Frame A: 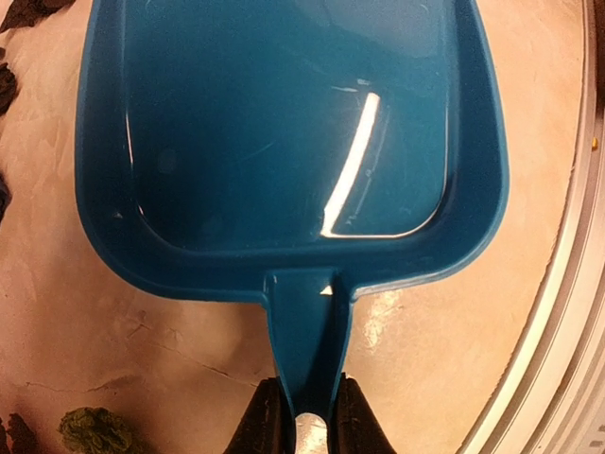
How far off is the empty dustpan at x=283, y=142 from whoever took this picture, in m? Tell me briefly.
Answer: Maybe 0.112 m.
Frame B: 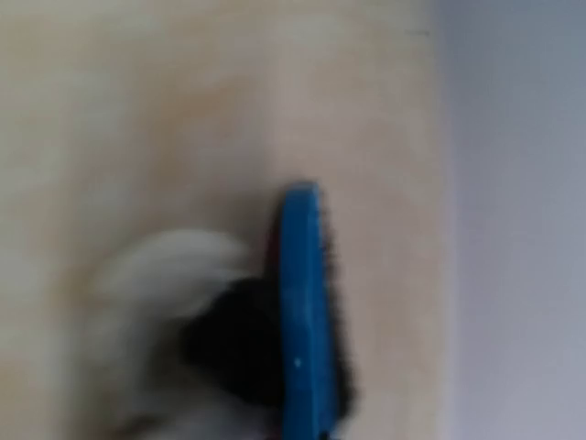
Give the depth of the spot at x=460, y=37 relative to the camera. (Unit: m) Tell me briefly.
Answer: 0.322 m, roughly.
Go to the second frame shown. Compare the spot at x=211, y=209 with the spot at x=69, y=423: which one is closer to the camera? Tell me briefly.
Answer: the spot at x=69, y=423
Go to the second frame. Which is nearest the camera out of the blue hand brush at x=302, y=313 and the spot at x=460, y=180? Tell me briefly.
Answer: The blue hand brush at x=302, y=313, by the look of it.
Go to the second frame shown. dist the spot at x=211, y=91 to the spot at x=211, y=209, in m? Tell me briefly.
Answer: That's roughly 0.037 m.
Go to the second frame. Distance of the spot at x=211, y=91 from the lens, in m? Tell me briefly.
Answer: 0.140 m.
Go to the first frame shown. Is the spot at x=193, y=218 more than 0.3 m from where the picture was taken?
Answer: No
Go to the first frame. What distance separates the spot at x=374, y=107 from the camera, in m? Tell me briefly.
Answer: Close to 0.113 m.
